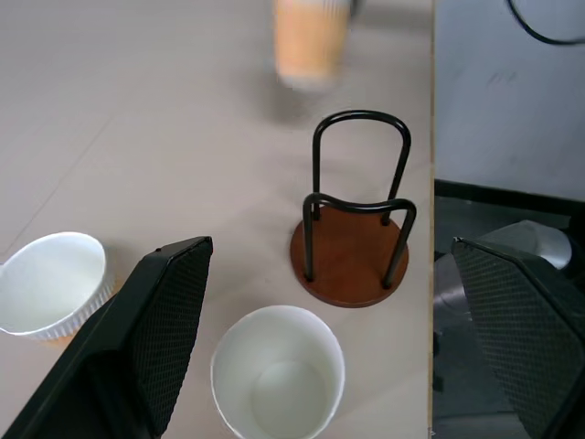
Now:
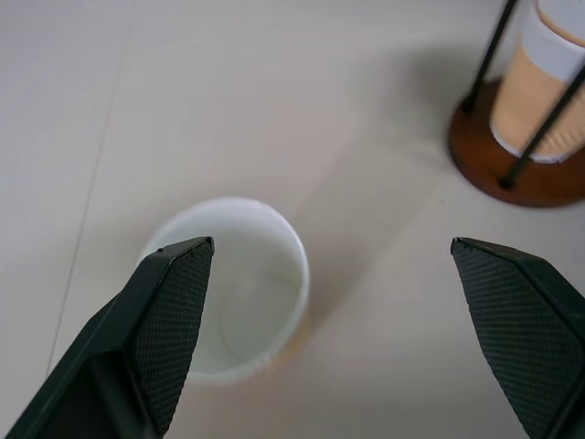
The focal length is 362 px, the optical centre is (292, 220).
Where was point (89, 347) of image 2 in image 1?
on the gripper
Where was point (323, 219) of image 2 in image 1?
hidden
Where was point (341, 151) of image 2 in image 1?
[229, 224]
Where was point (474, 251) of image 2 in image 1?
on the gripper
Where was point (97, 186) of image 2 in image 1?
[59, 193]
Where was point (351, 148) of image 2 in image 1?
[237, 224]
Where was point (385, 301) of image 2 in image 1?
[200, 340]
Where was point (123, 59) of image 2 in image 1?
[125, 109]
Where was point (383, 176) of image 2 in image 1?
[248, 251]
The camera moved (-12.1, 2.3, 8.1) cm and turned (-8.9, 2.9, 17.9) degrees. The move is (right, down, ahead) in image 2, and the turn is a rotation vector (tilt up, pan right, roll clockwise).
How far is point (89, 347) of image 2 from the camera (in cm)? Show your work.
Same point in image 1: it moves with the camera, so can't triangulate
Depth by eye ~ 6.0 cm
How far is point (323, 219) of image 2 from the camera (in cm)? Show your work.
Same point in image 1: hidden, so can't triangulate
Depth by eye ~ 25.2 cm
